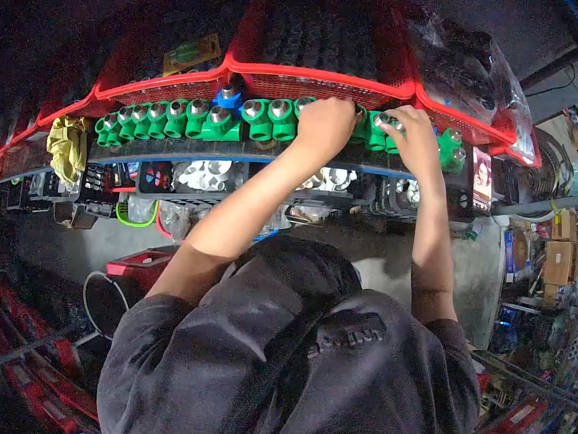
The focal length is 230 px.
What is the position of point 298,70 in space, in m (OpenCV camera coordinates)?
(0.009, -0.186, 0.246)

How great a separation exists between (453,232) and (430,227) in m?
0.774

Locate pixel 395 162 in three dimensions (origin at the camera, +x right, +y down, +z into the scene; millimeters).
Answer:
(190, -101, 369)

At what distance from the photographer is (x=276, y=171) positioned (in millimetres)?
269

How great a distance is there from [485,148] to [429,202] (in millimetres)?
319

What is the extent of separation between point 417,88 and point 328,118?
0.162 m

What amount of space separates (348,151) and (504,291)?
2.266 m

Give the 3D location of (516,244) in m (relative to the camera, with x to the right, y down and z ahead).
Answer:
(1.992, 0.225, 1.230)

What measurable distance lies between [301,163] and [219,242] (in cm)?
14.1

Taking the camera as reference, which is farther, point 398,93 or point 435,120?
point 435,120

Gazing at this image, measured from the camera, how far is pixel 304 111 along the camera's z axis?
26.3cm

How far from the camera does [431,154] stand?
263 millimetres

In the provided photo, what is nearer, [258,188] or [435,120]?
[258,188]

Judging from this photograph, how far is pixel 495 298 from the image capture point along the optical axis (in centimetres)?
131.5

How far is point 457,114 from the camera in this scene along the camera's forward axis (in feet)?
0.844

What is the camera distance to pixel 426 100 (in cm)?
26.0

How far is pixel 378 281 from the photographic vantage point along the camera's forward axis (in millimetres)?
1290

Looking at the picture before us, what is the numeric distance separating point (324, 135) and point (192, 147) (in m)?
0.237

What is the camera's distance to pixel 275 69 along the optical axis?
0.247 metres

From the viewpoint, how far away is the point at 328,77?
9.85 inches
